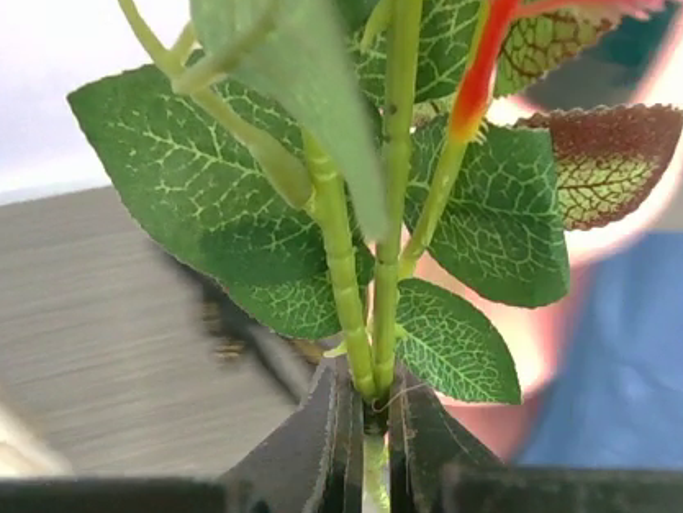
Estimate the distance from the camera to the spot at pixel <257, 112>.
10.4 cm
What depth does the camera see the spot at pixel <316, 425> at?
9.8 cm
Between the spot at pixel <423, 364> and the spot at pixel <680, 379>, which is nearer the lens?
the spot at pixel <423, 364>
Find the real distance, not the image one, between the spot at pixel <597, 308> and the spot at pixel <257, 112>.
60.2 cm
